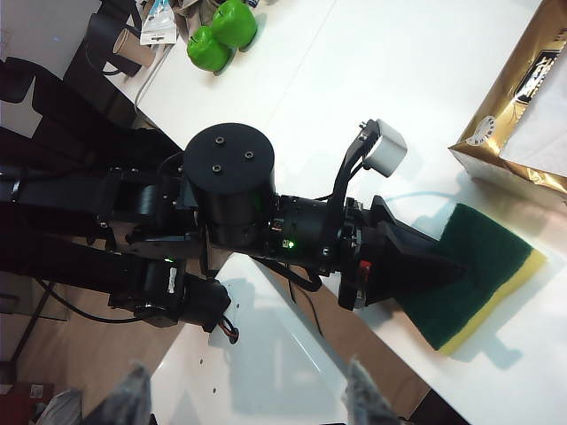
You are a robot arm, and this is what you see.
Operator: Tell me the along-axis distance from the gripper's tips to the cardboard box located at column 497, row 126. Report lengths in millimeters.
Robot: 215 mm
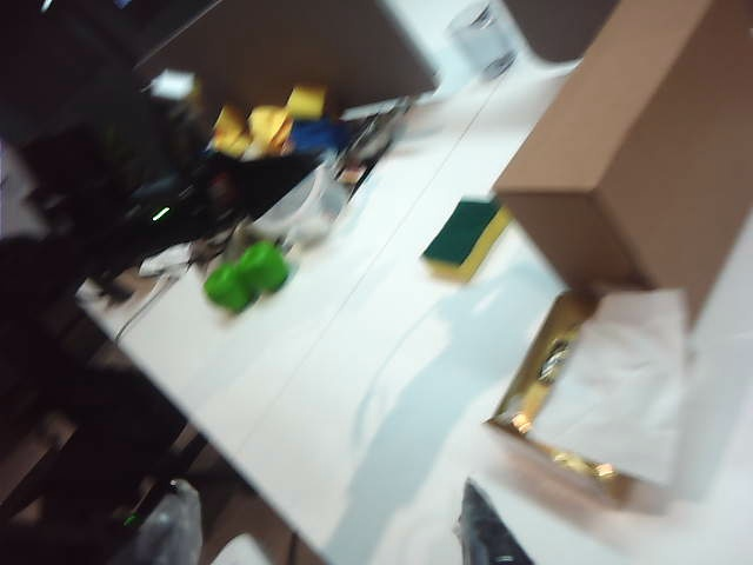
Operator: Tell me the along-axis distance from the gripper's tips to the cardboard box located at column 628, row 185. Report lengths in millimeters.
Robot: 270 mm
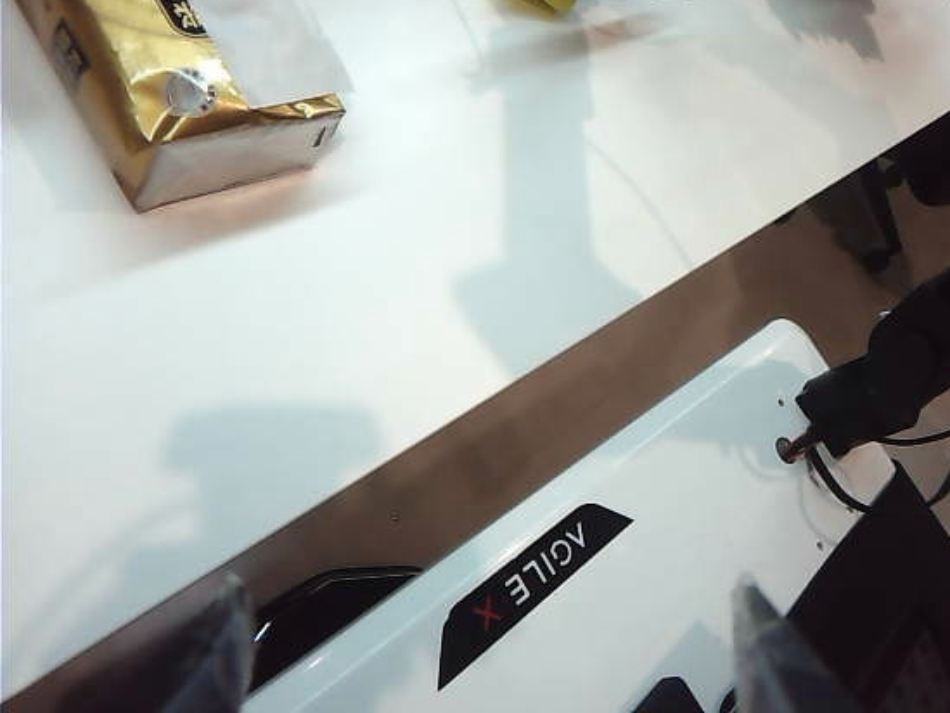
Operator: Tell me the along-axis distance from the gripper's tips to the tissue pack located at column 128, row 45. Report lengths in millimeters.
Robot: 295 mm
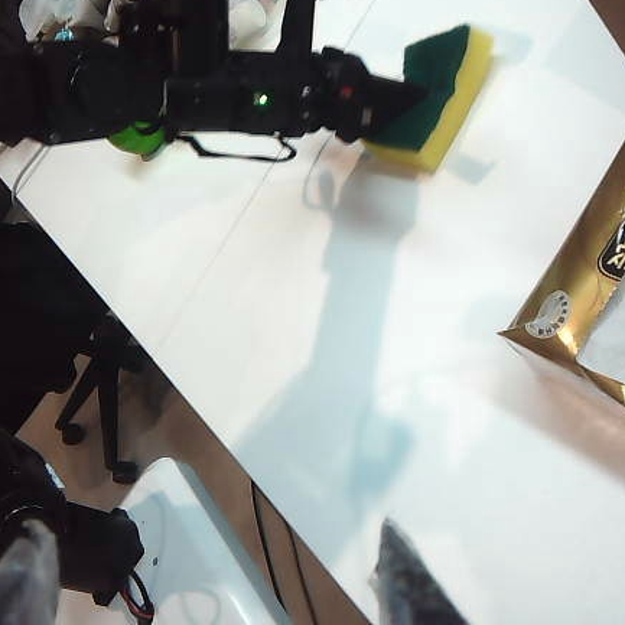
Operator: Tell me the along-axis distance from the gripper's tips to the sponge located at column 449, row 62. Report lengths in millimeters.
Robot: 431 mm
